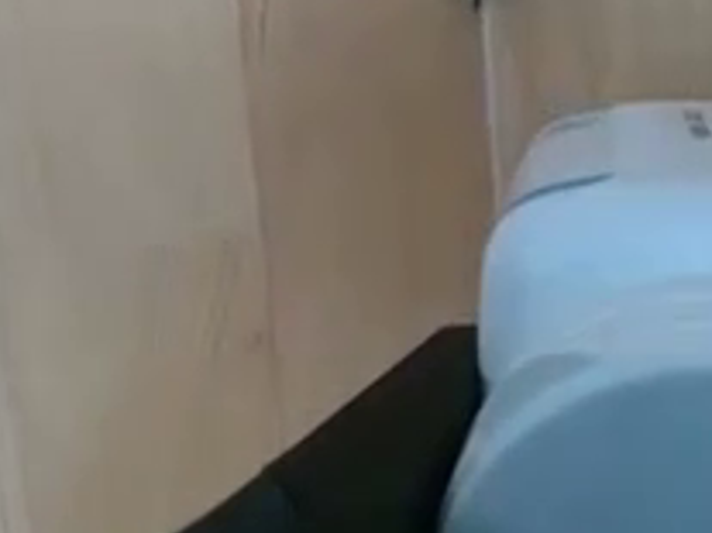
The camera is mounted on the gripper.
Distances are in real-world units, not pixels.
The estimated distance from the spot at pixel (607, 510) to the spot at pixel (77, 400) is 158 mm.
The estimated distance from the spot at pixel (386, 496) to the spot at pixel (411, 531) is 3 mm.
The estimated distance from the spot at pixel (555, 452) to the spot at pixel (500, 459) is 4 mm.
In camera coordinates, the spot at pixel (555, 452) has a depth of 69 mm.
